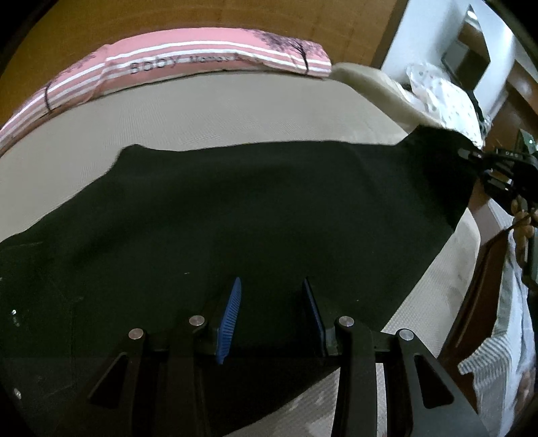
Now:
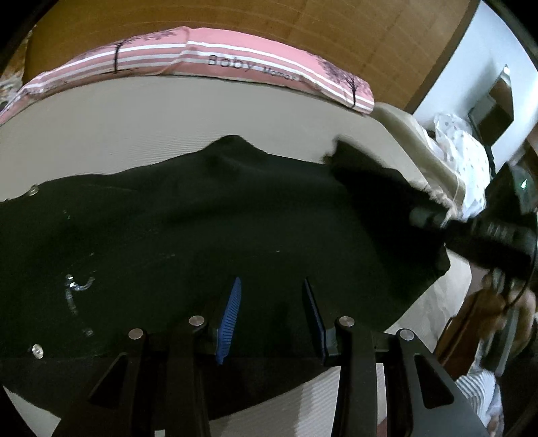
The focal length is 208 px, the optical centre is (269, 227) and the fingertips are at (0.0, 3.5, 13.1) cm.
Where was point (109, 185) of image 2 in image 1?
[21, 243]
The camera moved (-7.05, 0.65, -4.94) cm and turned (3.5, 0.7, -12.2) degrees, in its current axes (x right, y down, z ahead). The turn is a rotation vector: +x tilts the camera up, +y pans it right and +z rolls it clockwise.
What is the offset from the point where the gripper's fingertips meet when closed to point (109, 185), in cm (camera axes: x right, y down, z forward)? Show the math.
Same point in image 1: (21, 243)
Lens distortion: too large to triangulate
Depth by eye ≈ 13.8 cm
Right of the camera ≈ -13.9 cm
Down from the camera ≈ -3.6 cm
Offset = (right, down, depth) − fingertips = (-13.9, -3.6, 13.8) − (0.0, 3.5, 13.1) = (-13.9, -7.1, 0.7) cm
Would closing now pinch that exact spot? no
